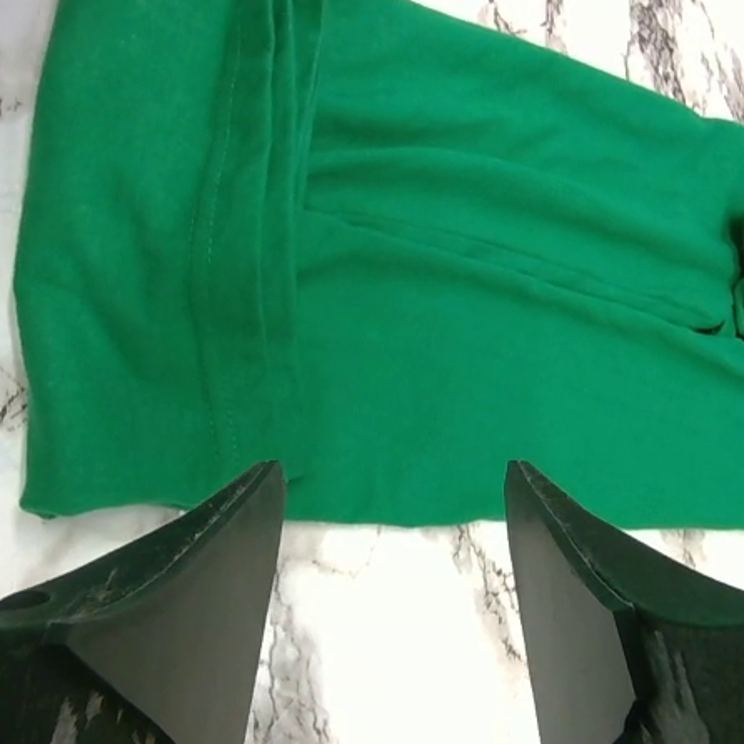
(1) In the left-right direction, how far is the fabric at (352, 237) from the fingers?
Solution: 1.6 centimeters to the left
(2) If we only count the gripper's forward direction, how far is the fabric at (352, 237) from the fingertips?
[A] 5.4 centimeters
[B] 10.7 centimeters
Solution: [B] 10.7 centimeters
